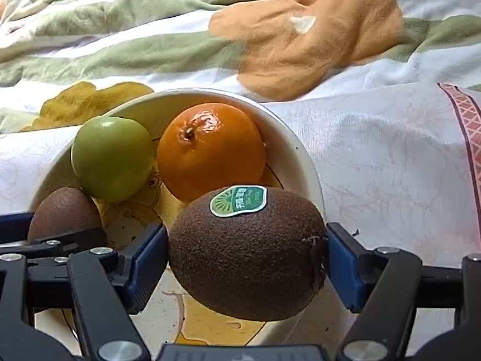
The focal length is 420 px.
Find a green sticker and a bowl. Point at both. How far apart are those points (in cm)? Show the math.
Green sticker: at (239, 198), depth ≈ 13.3 cm
Bowl: at (174, 317), depth ≈ 21.5 cm
Gap in the image plane ≈ 8.9 cm
Depth gap = 21.5 - 13.3 = 8.2 cm
Total distance = √(gap in the image plane² + depth gap²) = √(8.9² + 8.2²) = 12.1 cm
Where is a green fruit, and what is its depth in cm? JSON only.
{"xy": [112, 150], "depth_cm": 24.3}
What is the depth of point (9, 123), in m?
0.696
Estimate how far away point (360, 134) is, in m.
0.252
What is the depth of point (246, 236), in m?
0.122
